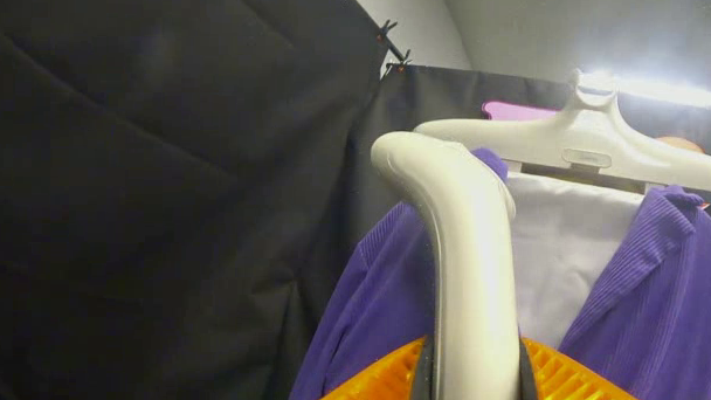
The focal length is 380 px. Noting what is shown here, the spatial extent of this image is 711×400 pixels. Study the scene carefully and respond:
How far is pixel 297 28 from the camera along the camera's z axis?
0.935 metres

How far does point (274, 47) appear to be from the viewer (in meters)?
0.876

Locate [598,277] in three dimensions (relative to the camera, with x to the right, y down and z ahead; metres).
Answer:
(0.181, 0.074, 0.247)

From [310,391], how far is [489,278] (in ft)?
0.855

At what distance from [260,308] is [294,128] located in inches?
19.25

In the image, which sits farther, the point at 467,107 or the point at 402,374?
the point at 467,107

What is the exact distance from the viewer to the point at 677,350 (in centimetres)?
18.7

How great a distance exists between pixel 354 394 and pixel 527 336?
0.214 meters

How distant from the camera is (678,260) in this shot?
211 mm

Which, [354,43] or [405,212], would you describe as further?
[354,43]

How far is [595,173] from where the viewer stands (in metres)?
0.300

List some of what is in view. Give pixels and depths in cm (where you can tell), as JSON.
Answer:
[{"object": "white garment steamer", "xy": [468, 322], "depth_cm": 11.3}, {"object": "white hanger", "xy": [601, 147]}, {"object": "white inner panel", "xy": [563, 263], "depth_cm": 27.1}, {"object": "purple jacket", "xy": [662, 310], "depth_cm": 20.3}]

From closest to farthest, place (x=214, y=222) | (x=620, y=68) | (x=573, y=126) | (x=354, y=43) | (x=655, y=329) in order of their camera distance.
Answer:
(x=655, y=329), (x=573, y=126), (x=214, y=222), (x=354, y=43), (x=620, y=68)

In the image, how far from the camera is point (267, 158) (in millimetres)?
872

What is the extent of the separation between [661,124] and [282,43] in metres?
1.052

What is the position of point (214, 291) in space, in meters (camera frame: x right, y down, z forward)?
(-0.314, 0.222, 0.767)

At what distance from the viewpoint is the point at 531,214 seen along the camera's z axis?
0.984 ft

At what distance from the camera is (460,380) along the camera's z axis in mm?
100
